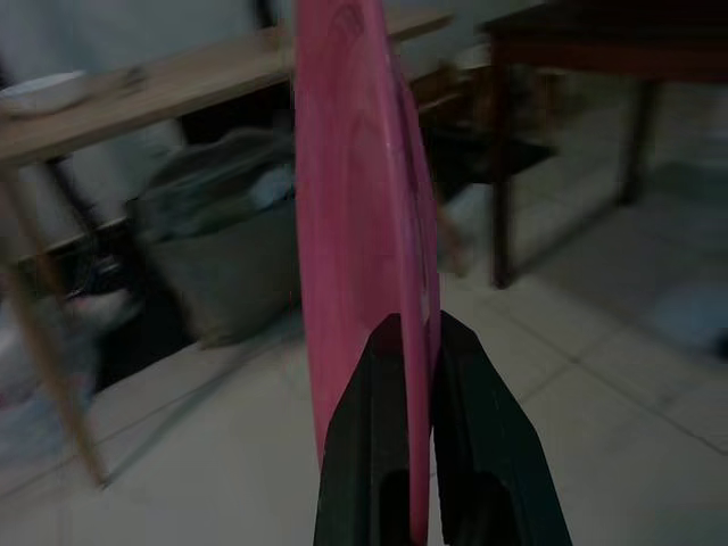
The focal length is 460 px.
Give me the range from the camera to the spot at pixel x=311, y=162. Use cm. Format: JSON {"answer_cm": 18.9}
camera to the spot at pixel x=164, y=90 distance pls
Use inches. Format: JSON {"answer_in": 33.6}
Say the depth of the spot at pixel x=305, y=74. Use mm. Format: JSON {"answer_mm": 166}
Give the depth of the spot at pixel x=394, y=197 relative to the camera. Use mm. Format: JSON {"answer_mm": 68}
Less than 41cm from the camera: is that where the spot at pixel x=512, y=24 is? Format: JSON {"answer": false}
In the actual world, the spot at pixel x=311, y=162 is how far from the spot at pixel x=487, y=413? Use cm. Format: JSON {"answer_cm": 14.1}
